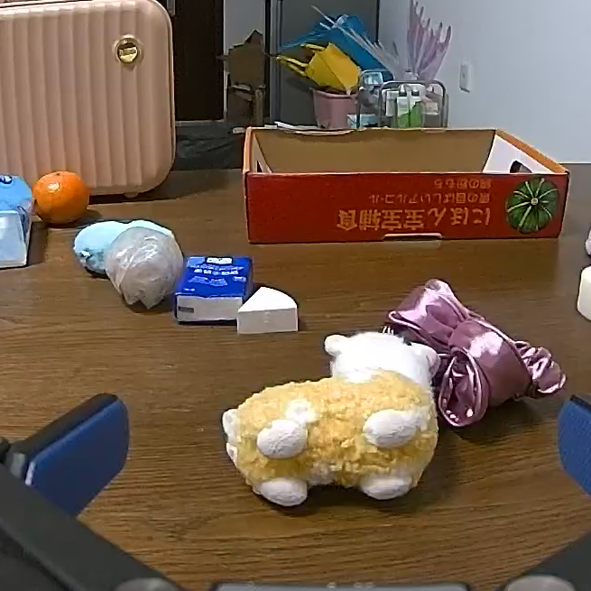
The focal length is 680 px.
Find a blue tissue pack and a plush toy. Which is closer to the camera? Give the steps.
Blue tissue pack: pixel (211, 289), depth ≈ 48.9 cm
Plush toy: pixel (361, 428), depth ≈ 30.2 cm
Compare the depths: 30.2 < 48.9
Closer to the camera: plush toy
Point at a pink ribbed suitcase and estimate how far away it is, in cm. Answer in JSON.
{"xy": [45, 78], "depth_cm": 68.6}
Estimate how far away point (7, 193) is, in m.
0.603
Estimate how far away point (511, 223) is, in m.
0.669
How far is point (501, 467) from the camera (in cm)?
34.3
